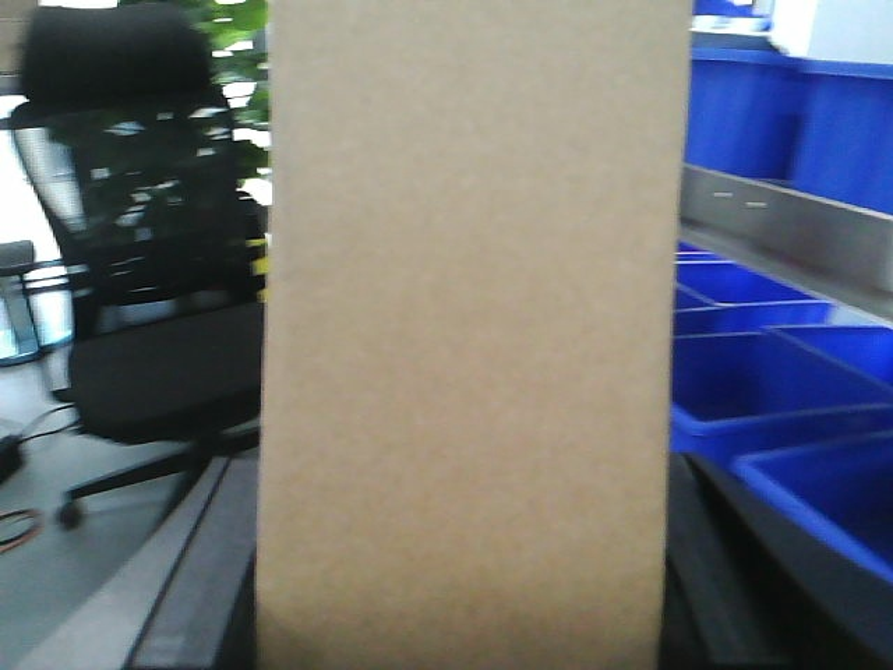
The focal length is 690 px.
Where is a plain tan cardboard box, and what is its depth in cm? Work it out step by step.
Position in the image: (475, 323)
Edge pixels: (266, 330), (670, 339)
Size in the image = sqrt((670 - 266)^2 + (339 - 330)^2) = 404 px
Real size: about 4.7 cm
Depth = focal length * real size / size in the image = 690 * 4.7 / 404 = 8.0 cm
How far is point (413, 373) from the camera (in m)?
0.08
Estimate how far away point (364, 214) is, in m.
0.08
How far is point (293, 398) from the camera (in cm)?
8.0
